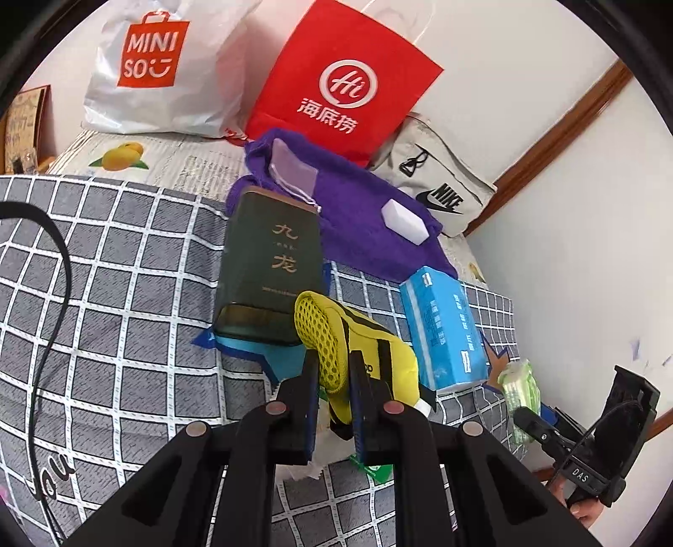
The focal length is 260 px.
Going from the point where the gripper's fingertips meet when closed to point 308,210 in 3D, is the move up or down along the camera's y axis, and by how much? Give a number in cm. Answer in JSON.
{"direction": "up", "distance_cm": 11.2}

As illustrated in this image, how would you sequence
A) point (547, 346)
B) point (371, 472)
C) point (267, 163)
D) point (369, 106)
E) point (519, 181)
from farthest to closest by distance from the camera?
point (519, 181)
point (547, 346)
point (369, 106)
point (267, 163)
point (371, 472)

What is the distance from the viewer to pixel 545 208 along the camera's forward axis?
0.552 m

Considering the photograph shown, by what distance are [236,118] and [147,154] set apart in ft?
0.543

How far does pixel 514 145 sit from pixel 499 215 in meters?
0.244

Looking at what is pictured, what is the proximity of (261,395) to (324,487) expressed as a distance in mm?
97

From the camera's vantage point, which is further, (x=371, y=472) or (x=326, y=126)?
(x=326, y=126)

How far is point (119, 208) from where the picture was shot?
172 mm

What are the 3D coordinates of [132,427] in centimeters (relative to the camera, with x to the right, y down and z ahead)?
(-13.6, 9.2, 11.9)

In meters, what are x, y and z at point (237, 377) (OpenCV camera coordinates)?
(-0.075, 0.066, 0.186)

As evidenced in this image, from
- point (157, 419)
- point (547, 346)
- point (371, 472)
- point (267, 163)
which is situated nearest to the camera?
point (157, 419)

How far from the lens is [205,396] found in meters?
0.163

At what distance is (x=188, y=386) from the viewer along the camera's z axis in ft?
0.525

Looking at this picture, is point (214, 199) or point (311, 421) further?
point (214, 199)

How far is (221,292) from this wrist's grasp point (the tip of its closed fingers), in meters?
0.087

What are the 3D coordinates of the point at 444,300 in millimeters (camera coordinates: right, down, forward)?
(138, 9, 297)

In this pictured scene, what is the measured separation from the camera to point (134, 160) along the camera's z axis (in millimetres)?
218

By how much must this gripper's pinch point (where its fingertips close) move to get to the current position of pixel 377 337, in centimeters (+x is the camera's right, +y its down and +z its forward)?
(2.7, -0.9, 1.7)

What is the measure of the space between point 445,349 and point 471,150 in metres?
0.609

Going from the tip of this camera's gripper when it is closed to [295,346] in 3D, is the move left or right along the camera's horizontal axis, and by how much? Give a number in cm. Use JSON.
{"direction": "left", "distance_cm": 3.2}

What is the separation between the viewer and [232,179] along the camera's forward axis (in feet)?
0.958

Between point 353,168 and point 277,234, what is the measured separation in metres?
0.285

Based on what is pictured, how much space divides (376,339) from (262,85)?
425 mm

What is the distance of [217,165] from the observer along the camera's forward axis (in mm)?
290

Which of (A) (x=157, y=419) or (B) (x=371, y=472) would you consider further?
(B) (x=371, y=472)

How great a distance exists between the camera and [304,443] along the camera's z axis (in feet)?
0.214

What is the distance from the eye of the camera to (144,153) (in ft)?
0.754
